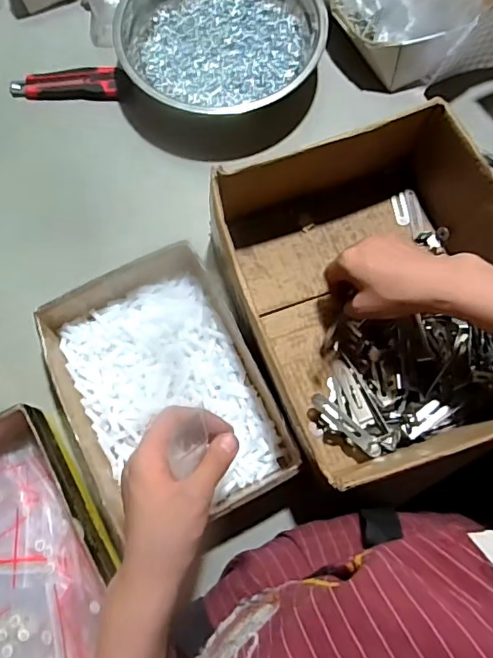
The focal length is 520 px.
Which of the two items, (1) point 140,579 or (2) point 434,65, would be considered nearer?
(1) point 140,579

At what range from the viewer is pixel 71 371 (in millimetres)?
525

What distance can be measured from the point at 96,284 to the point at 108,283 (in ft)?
0.040

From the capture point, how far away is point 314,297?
1.884 feet

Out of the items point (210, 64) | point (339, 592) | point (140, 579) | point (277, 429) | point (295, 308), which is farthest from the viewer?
point (210, 64)

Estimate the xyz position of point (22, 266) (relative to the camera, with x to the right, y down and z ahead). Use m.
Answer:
(-0.277, -0.078, 0.620)

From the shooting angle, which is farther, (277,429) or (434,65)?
(434,65)

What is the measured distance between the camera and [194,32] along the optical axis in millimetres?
655

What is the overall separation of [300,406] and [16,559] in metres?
0.302

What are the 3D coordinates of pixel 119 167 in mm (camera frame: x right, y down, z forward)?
(-161, -205, 635)

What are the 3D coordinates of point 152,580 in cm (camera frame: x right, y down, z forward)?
(-6.4, 16.8, 35.2)

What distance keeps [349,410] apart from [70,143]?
477 mm

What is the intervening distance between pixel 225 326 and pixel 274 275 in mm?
91

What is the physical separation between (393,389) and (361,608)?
29.1 cm

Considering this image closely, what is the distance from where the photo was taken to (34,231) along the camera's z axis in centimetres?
63.9

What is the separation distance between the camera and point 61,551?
1.570 feet

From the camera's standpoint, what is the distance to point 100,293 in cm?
53.1

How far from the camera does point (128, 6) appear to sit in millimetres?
585

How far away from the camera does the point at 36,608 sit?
1.520 feet

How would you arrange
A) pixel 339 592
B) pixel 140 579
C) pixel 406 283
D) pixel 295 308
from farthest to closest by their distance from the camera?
pixel 295 308
pixel 406 283
pixel 140 579
pixel 339 592

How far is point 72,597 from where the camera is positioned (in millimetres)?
464

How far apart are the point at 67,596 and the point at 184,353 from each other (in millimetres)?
245
